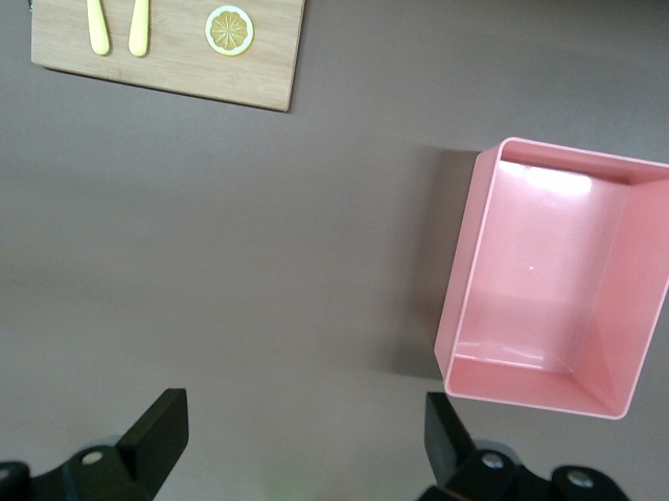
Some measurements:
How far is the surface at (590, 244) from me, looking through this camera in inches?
Looks like 22.8 in.
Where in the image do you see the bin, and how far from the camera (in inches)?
(459, 303), 20.2 in
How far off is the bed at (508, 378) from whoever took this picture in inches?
This photo doesn't show any bed.
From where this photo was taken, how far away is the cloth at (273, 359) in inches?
I can't spot any cloth.
